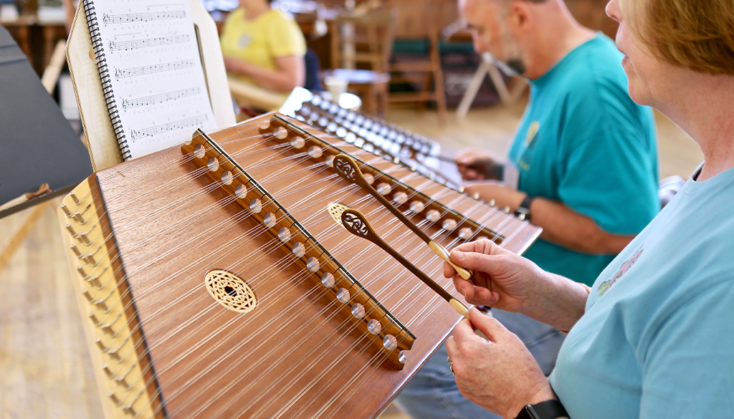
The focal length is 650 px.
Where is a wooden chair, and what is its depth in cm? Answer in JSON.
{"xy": [364, 55], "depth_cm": 486.1}
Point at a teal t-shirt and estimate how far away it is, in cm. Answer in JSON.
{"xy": [588, 152], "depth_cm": 151.0}
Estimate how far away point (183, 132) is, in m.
1.14
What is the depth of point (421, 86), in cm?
553.8
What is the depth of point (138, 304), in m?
0.87
